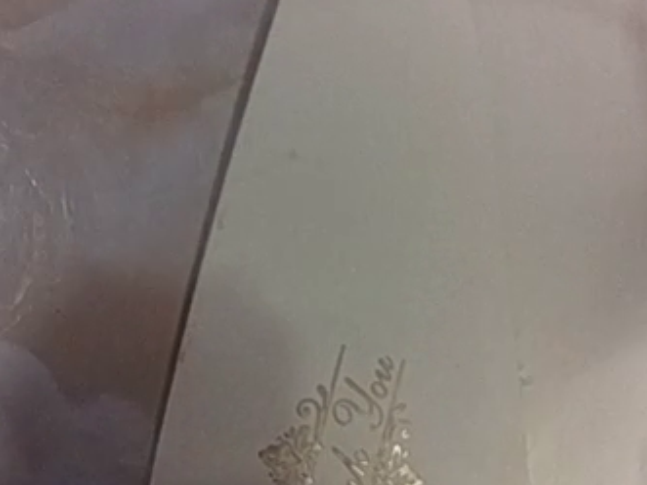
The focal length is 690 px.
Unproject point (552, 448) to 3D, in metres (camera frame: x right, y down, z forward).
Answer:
(0.041, 0.037, 0.115)

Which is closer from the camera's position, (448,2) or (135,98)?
(135,98)

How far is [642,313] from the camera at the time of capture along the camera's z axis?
12.9 cm

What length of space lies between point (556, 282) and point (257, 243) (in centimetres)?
5.6

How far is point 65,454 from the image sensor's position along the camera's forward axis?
8.6 cm

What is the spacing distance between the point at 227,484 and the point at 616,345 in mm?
79

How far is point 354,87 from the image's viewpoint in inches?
4.26

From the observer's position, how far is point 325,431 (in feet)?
0.325

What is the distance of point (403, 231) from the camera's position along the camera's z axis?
108 millimetres

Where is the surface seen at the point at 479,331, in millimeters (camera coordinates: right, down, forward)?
(26, 15, 112)

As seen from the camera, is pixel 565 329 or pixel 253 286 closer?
pixel 253 286

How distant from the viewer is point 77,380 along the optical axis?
88mm

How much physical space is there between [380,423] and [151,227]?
0.146 ft

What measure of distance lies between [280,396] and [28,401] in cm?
3.5

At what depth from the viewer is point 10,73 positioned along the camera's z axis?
8.8 cm

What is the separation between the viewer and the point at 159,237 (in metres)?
0.095

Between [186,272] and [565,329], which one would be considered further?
[565,329]

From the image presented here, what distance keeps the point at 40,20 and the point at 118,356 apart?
4.9cm

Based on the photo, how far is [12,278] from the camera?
3.38 inches

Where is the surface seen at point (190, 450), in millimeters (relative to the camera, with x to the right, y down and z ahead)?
(-19, 29, 92)

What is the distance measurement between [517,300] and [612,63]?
0.060 meters
